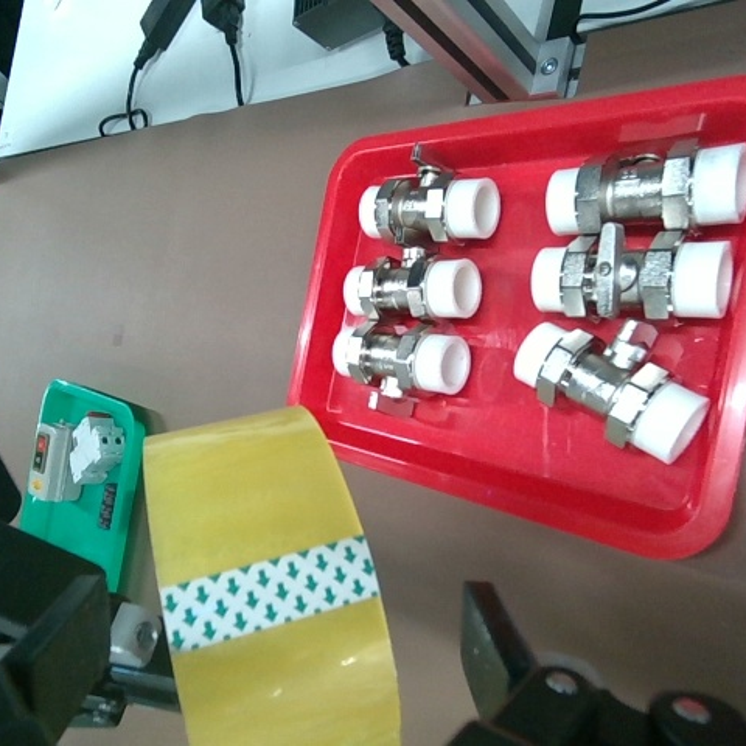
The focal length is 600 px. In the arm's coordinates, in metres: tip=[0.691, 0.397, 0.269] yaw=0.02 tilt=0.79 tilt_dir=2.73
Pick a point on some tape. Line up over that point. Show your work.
Tape: pixel (277, 637)
Going straight down, the gripper lands at: (292, 594)
Gap right in the picture ≈ 0.013 m, ignoring height (the point only appears left of the landing spot because of the viewpoint)
Gap up in the picture ≈ -0.006 m
Picture right, in the arm's axes = (cos(yaw), sin(yaw)) = (cos(0.02), sin(0.02)) = (1.000, 0.020)
Picture up, in the arm's axes = (-sin(yaw), cos(yaw)) = (-0.020, 1.000)
Move = gap right * picture right + gap up * picture up = 0.013 * (1.000, 0.020) + (-0.006) * (-0.020, 1.000) = (0.013, -0.006) m
Goal = tip + move = (0.691, 0.397) + (0.013, -0.006) = (0.704, 0.391) m
Distance to move = sqrt(0.013^2 + (-0.006)^2) = 0.014 m
Lined up to begin with (within 0.02 m)? 0.014 < 0.02, so yes
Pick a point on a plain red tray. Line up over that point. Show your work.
Plain red tray: pixel (488, 446)
Going straight down, the gripper lands at: (292, 594)
Gap right in the picture ≈ -0.078 m, ignoring height (the point only appears right of the landing spot because of the viewpoint)
Gap up in the picture ≈ 0.055 m
Picture right, in the arm's axes = (cos(yaw), sin(yaw)) = (cos(0.02), sin(0.02)) = (1.000, 0.020)
Picture up, in the arm's axes = (-sin(yaw), cos(yaw)) = (-0.020, 1.000)
Move = gap right * picture right + gap up * picture up = -0.078 * (1.000, 0.020) + 0.055 * (-0.020, 1.000) = (-0.079, 0.053) m
Goal = tip + move = (0.691, 0.397) + (-0.079, 0.053) = (0.612, 0.450) m
Distance to move = sqrt((-0.079)^2 + 0.053^2) = 0.095 m
Lined up to begin with (within 0.02 m)? 0.095 >= 0.02, so no
